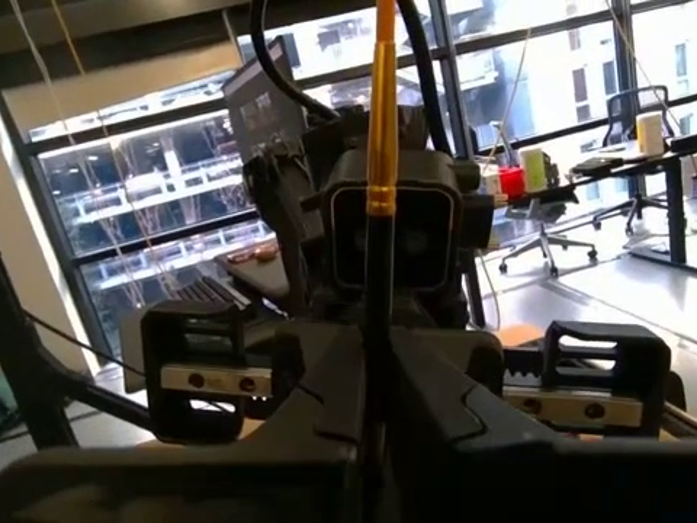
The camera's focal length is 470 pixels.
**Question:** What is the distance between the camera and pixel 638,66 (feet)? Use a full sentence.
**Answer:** The estimated depth of pixel 638,66 from the camera is 12.6 ft.

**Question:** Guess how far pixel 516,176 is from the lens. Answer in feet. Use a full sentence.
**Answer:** Measured from the camera, pixel 516,176 is 7.9 ft away.

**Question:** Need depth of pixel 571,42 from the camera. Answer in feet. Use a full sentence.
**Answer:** The image puts pixel 571,42 at a depth of 12.3 ft.

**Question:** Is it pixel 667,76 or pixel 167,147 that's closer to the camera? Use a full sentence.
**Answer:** From the camera's viewpoint, the closer of pixel 667,76 and pixel 167,147 is pixel 167,147.

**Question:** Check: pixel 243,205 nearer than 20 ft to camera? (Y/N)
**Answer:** Y.

